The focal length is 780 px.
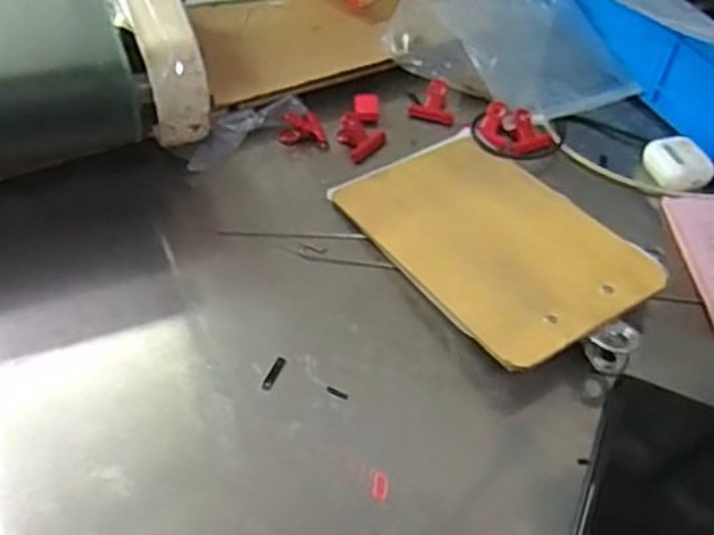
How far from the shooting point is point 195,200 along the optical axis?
61.6cm

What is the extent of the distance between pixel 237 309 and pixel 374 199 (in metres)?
0.14

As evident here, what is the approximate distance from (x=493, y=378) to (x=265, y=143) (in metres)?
0.27

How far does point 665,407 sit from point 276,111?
36.3 cm

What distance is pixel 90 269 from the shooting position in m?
0.60

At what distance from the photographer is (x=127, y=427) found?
451 mm

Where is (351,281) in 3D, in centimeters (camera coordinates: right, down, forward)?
(-0.4, 1.0, 53.7)

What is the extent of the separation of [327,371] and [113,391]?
12.8 cm

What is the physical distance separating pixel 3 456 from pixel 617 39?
0.61 metres

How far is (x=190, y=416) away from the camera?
46.1cm

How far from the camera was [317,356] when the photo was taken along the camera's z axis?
494mm

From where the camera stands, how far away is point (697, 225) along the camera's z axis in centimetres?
57.1

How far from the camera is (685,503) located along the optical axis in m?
0.43

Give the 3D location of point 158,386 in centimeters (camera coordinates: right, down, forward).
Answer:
(-11.9, 7.1, 46.8)

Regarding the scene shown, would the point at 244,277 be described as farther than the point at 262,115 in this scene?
No

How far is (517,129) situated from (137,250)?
0.32m

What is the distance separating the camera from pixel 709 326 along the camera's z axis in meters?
0.53

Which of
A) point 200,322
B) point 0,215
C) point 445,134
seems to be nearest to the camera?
point 200,322

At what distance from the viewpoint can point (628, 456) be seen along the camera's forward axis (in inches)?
17.96

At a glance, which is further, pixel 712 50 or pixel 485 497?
pixel 712 50

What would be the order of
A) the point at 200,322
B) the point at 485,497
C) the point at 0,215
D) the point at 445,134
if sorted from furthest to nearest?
1. the point at 445,134
2. the point at 0,215
3. the point at 200,322
4. the point at 485,497

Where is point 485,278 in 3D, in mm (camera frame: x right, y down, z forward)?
(85, 7, 518)

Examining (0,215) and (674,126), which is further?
(674,126)
